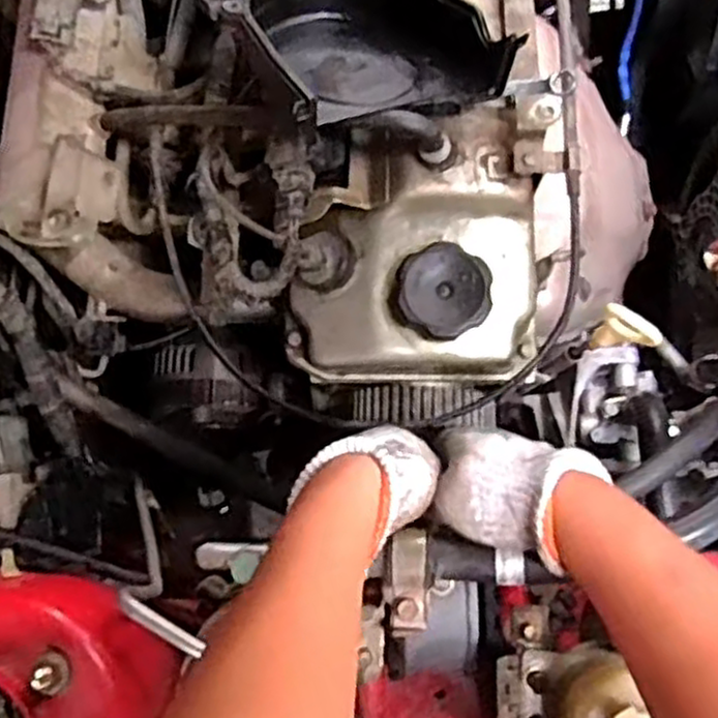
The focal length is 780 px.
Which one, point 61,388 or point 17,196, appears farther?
point 61,388

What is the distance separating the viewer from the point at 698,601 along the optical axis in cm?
36.6

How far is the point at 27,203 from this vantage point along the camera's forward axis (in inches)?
21.37

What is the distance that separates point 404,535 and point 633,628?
148 mm

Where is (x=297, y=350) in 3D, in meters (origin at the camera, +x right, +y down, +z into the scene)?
(-0.045, -0.007, 0.580)

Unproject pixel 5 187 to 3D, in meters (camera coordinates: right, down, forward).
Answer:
(-0.247, -0.121, 0.545)

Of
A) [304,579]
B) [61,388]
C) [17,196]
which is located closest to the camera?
[304,579]

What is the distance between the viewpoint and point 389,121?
49.6cm

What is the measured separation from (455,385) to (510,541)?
0.455 feet

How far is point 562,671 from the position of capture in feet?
1.808

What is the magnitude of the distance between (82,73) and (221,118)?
0.367ft

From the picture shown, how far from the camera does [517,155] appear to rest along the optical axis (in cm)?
52.3

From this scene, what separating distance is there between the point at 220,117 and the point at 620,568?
38.0cm

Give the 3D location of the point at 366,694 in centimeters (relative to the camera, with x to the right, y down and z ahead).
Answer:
(0.6, 23.8, 57.3)

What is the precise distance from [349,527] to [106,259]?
1.209 feet

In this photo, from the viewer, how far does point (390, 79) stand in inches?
20.28

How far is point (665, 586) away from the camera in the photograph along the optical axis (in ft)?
1.240

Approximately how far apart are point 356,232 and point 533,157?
135 millimetres

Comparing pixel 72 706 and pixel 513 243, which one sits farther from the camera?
pixel 513 243

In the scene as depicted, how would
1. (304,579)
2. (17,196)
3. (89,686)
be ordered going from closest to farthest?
(304,579), (89,686), (17,196)

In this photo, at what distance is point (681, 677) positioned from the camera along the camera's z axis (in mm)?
357

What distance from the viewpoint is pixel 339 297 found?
1.834ft
